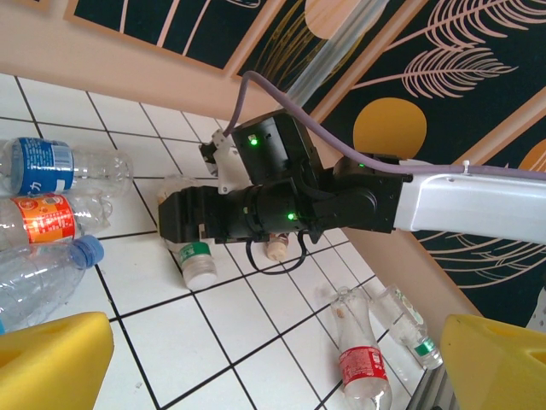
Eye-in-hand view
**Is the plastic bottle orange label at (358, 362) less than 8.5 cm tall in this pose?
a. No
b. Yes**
b

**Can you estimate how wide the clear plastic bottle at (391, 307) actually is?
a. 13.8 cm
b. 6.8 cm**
b

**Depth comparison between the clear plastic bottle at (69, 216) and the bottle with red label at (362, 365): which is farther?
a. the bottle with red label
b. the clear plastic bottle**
a

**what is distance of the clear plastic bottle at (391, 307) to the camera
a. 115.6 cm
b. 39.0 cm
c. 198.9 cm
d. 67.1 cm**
d

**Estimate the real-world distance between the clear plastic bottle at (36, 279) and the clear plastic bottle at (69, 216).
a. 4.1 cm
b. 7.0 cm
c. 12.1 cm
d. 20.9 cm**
b

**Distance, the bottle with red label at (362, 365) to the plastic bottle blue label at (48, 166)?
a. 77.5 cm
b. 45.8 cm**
b

